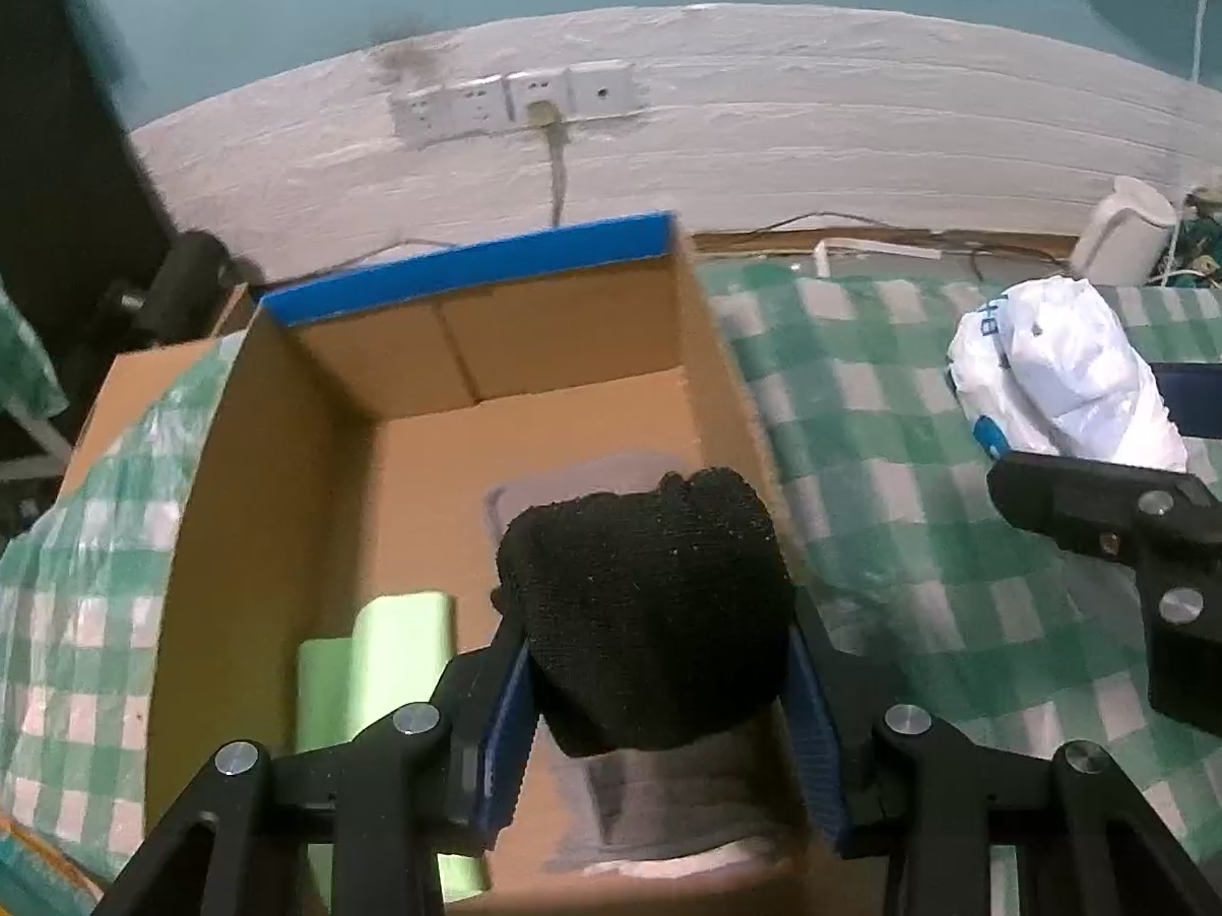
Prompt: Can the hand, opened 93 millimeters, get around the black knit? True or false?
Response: true

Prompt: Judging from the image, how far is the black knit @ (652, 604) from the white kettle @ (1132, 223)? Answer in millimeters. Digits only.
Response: 985

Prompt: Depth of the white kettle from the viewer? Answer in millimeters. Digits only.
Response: 689

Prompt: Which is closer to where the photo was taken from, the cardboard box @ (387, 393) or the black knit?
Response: black knit

